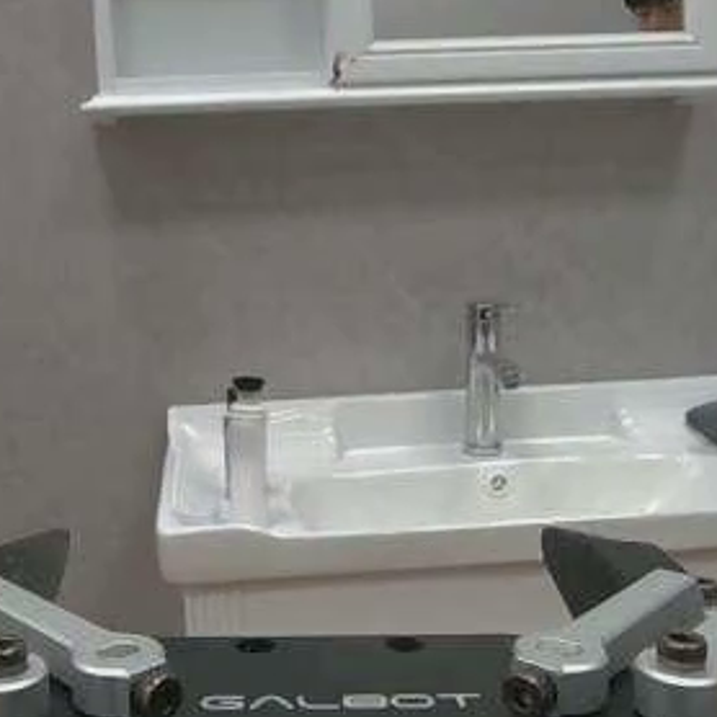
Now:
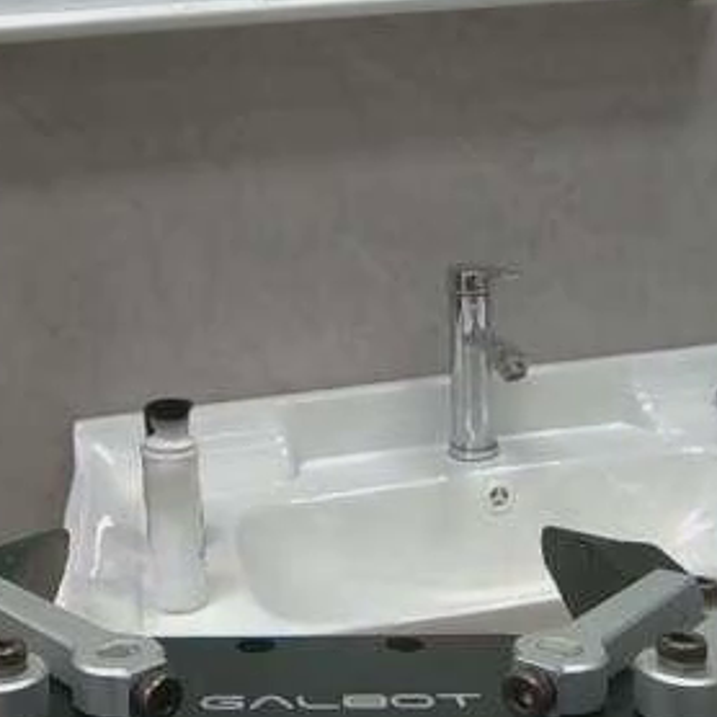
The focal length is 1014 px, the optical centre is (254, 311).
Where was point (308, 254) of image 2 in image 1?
[358, 286]
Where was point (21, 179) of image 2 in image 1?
[140, 217]
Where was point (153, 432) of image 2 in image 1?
[236, 399]
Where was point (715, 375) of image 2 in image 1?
[686, 400]
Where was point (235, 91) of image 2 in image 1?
[308, 157]
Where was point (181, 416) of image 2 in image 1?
[257, 390]
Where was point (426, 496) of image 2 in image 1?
[441, 478]
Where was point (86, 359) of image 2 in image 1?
[181, 359]
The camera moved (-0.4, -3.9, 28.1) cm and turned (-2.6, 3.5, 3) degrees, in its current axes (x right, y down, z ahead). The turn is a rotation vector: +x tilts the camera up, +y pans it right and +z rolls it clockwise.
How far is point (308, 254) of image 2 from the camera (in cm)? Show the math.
In image 1: (358, 286)
Lens distortion: small
Without the rotation = (358, 286) rotated by (2.6, -3.5, -3) degrees = (293, 236)
Parallax in y = 236 - 254 = -18 px
Pixels from centre = 236 - 311 = -75 px
Depth = (focal length × move down - pixels from centre × move ahead) / parallax = (1014 × (-3.9) - (-75) × 28.1) / (-18) = (-3954.6 - (-2107.5)) / (-18) = -1847.1 / (-18) = 102.6 cm
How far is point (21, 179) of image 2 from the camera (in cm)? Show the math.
In image 1: (140, 217)
Lens distortion: small
Without the rotation = (140, 217) rotated by (2.6, -3.5, -3) degrees = (70, 177)
Parallax in x = 70 - 21 = 49 px
Pixels from centre = 70 - 254 = -184 px
Depth = (focal length × move right - pixels from centre × move ahead) / parallax = (1014 × (-0.4) - (-184) × 28.1) / 49 = (-405.6 - (-5170.4)) / 49 = 4764.8 / 49 = 97.2 cm
